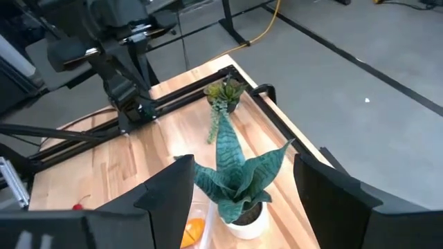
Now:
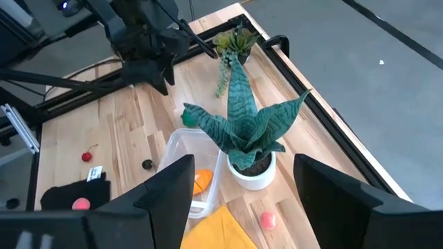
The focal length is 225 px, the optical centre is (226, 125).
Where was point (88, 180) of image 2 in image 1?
hidden
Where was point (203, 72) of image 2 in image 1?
[195, 119]
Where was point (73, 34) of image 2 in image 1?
[73, 85]
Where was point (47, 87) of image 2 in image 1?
[43, 138]
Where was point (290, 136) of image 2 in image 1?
[280, 181]
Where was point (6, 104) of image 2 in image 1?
[1, 157]
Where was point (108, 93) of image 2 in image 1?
[103, 141]
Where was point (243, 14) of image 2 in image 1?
[232, 65]
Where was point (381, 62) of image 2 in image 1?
[367, 100]
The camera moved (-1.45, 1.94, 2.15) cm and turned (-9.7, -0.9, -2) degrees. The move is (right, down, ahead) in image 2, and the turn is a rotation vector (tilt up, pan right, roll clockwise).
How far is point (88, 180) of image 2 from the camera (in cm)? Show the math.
Same point in image 1: hidden, so can't triangulate
Depth by eye ≈ 55.6 cm
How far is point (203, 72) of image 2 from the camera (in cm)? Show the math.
Same point in image 1: (195, 119)
Lens distortion: small
Without the rotation = (195, 119) rotated by (9.7, 0.9, 2) degrees = (199, 79)
Parallax in y = 79 - 72 = 7 px, too small to triangulate
Depth by eye ≈ 68.5 cm
